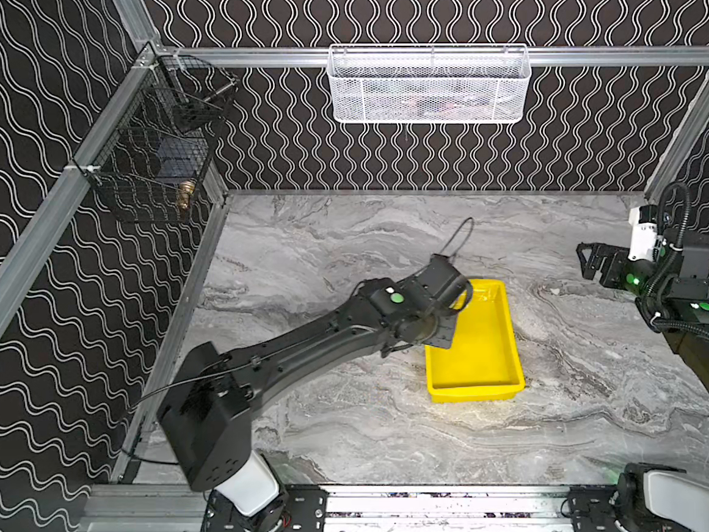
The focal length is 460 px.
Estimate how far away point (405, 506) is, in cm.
78.0
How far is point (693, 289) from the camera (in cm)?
62.7
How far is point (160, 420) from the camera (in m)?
0.478
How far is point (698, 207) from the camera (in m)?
1.075
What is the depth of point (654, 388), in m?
0.895
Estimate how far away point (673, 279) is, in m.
0.626
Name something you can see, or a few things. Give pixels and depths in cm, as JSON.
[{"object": "clear wire mesh basket", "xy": [397, 79], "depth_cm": 60.9}, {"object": "black wire basket", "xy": [154, 164], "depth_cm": 94.0}]
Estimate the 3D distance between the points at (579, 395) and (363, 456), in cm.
43.0
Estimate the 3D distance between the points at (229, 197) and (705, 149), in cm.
119.9
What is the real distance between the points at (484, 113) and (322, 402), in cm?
65.5
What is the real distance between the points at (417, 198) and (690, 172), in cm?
68.3
